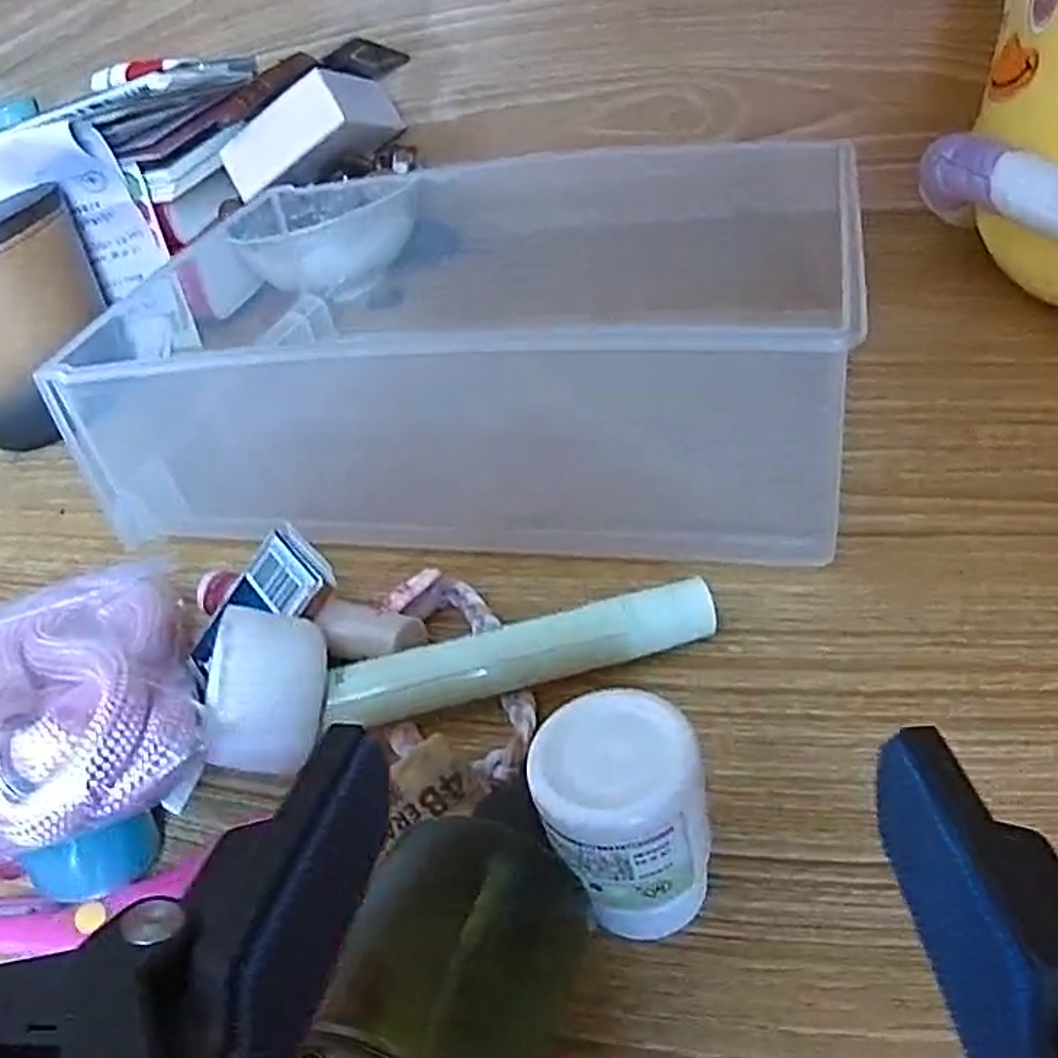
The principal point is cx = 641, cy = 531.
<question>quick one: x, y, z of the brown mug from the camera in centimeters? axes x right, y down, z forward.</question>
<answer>(-28.4, -10.6, 32.7)</answer>
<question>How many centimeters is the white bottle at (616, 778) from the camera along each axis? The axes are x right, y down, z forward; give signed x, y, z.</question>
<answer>(-0.2, 4.1, 14.1)</answer>
